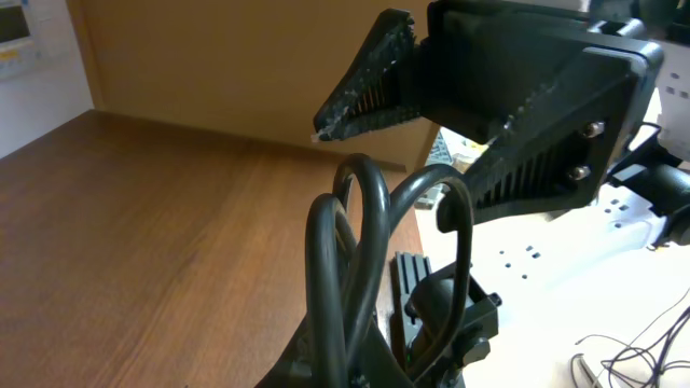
Query: Is the point at (513, 295) more than 20 cm from where the picture was taken?
Result: Yep
Query: Is the point at (632, 204) more than 52 cm from where the picture was taken?
Result: Nope
Query: Is the point at (559, 51) more than 19 cm from where the picture was taken?
Result: Nope
Query: Is the point at (204, 85) more than 200 cm from where the picture was taken?
Result: Nope
